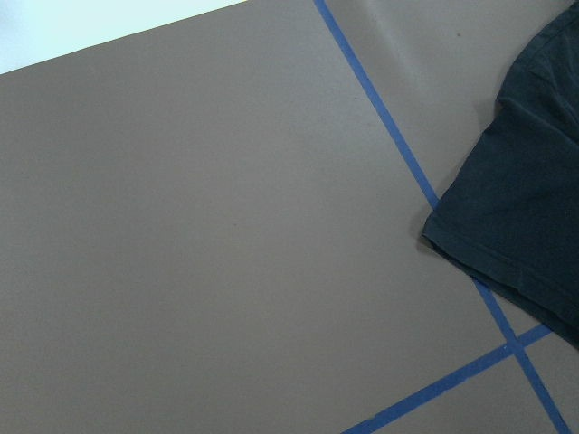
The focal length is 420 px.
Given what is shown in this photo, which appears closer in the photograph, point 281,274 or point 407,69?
point 281,274

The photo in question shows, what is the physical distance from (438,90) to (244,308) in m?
0.281

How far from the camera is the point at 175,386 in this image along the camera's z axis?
316 mm

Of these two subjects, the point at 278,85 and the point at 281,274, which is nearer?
the point at 281,274

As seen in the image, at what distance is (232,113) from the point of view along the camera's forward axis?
1.279ft

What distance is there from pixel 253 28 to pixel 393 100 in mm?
156

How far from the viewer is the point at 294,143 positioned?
38.6 cm

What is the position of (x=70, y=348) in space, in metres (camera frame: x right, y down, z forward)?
(-0.166, 0.098, 0.318)

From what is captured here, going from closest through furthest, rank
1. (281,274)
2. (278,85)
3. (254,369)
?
1. (254,369)
2. (281,274)
3. (278,85)

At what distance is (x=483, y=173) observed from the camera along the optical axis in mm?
389

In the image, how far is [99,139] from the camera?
371 millimetres

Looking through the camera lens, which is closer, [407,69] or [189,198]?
[189,198]

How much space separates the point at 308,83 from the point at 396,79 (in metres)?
0.088

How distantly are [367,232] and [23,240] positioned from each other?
11.20 inches

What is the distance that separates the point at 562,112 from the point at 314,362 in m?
0.338

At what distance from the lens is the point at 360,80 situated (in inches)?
16.21

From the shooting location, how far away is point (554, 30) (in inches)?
17.43

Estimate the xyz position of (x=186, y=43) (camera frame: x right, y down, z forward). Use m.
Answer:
(-0.100, -0.171, 0.408)

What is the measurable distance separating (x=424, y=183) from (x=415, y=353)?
14.9 cm

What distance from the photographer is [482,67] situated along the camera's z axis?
1.406ft

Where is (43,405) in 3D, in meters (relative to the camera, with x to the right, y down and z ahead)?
(-0.179, 0.136, 0.305)

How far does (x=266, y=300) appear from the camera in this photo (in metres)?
0.340

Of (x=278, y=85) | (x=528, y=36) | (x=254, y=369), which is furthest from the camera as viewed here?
(x=528, y=36)
